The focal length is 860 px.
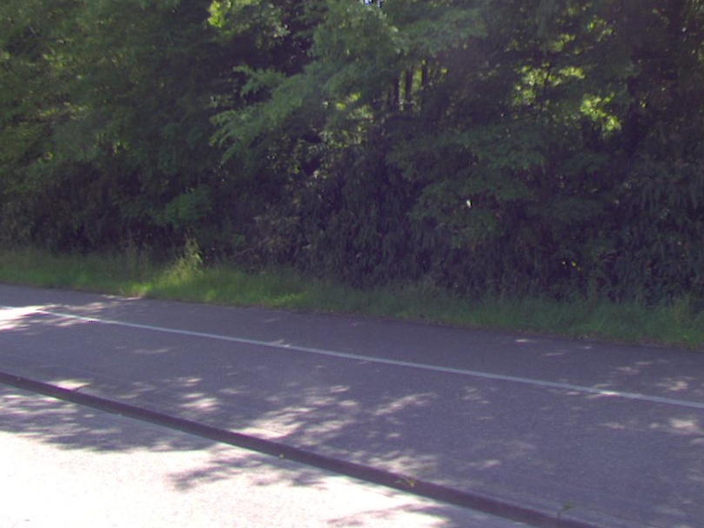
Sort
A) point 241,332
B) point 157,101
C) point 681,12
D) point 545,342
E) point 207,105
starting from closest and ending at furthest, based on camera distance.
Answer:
1. point 545,342
2. point 241,332
3. point 681,12
4. point 207,105
5. point 157,101

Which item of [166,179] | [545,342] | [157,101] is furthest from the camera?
[157,101]

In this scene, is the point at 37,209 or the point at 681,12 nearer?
the point at 681,12

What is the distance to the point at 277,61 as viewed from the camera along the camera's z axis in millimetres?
21067

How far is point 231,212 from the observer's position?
70.1 ft

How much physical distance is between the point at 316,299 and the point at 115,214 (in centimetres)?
1111

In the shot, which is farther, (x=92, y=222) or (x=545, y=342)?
(x=92, y=222)

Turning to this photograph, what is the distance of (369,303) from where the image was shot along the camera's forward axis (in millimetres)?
12737

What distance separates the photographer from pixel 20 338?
37.4ft

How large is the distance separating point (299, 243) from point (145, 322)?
488 centimetres

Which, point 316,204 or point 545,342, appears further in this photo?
point 316,204

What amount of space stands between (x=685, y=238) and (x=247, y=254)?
9.41 meters

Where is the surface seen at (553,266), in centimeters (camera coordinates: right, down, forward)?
(299, 4, 1271)

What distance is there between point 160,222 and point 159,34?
4014 millimetres

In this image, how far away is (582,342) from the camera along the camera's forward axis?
9.31 meters

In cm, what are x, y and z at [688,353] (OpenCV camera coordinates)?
(332, 86, 846)

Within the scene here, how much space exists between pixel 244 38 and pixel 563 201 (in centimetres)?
711

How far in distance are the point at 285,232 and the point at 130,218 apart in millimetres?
6264

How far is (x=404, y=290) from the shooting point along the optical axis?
15.0m

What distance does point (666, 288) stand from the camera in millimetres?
11811

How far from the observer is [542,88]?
12535 millimetres

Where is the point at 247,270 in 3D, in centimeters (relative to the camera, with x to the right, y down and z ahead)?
(-213, 11, 1798)

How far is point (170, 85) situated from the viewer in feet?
59.0
